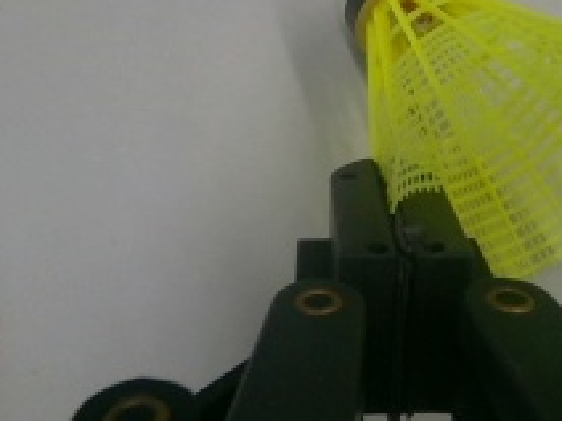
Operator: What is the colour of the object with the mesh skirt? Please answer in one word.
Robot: Yellow
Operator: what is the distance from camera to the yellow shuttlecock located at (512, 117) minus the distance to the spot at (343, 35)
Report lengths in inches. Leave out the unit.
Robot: -1.8
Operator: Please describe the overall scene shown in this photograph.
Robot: A dark gripper with its jaws close together extends upward from the bottom of the view. A bright yellow shuttlecock with a mesh skirt lies at the upper right, near the tips of the jaws. The background is a plain, pale surface.
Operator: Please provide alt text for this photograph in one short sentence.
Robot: A dark gripper is positioned beside a yellow shuttlecock on a pale surface.
